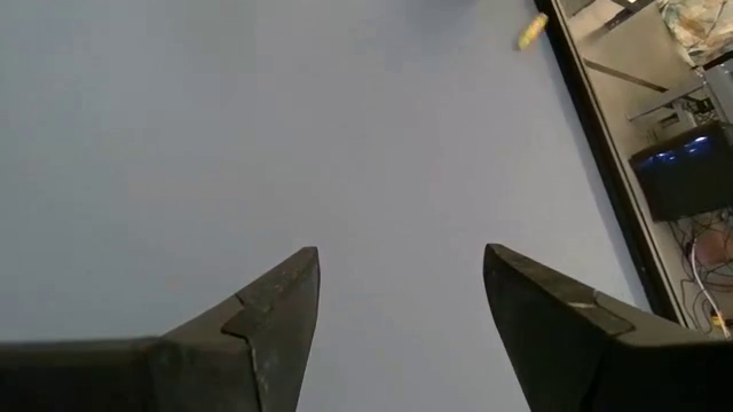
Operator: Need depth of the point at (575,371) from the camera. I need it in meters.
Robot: about 0.067 m
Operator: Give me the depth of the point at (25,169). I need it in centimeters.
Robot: about 15.0 cm
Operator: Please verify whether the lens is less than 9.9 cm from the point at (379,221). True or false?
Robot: false
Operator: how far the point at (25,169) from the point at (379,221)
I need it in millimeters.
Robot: about 167 mm
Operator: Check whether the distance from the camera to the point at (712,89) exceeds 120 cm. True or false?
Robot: true
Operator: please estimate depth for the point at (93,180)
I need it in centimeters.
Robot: about 16.0 cm
